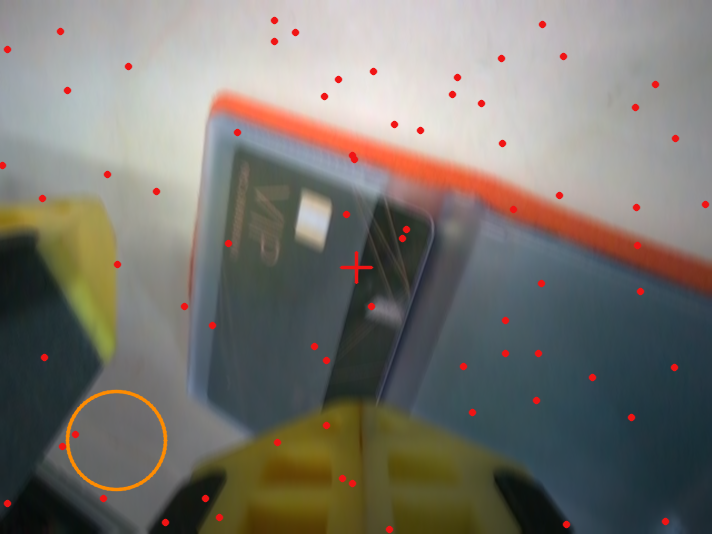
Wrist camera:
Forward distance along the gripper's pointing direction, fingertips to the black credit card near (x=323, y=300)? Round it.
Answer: 1 inch
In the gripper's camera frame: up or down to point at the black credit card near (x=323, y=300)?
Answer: up
